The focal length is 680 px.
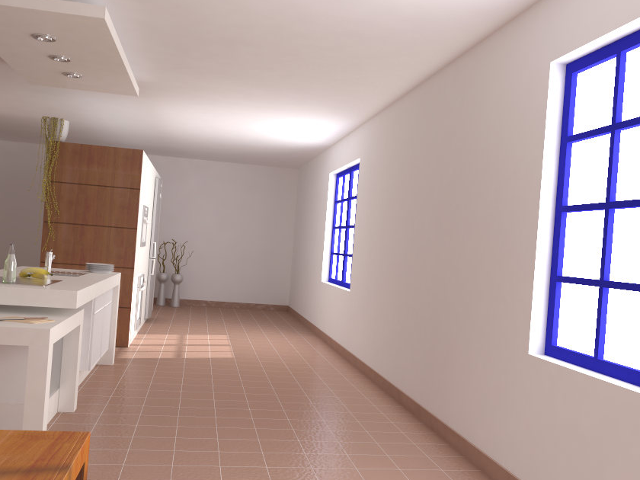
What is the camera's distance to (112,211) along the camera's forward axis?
6780 millimetres

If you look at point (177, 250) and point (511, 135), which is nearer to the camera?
point (511, 135)

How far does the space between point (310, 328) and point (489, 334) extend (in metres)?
5.79

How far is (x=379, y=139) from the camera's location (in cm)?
649

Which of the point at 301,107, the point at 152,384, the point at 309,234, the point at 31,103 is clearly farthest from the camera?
the point at 309,234

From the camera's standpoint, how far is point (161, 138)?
30.8ft

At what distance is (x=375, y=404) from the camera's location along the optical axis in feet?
16.8

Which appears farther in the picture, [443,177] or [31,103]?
[31,103]

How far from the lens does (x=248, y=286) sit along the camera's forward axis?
1172 cm

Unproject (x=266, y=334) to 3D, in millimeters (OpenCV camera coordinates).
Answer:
(-680, 1202, 8545)

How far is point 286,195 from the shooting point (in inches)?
466

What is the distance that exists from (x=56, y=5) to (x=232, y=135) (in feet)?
15.9

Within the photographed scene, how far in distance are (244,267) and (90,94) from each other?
17.8ft

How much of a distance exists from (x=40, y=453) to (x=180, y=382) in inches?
168

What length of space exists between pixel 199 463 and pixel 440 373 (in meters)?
1.74

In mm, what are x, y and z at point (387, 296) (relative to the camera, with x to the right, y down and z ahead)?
(579, 487, 5791)

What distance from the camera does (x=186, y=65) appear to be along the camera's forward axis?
5336 millimetres

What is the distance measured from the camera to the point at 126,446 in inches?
143

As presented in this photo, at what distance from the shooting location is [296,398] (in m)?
5.08

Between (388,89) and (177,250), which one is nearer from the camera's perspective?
(388,89)

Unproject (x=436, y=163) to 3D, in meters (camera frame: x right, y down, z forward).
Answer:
(0.83, -0.55, 4.83)

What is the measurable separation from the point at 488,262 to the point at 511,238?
1.00 ft

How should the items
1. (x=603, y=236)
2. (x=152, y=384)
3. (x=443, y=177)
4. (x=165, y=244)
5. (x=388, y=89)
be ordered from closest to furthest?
(x=603, y=236), (x=443, y=177), (x=152, y=384), (x=388, y=89), (x=165, y=244)
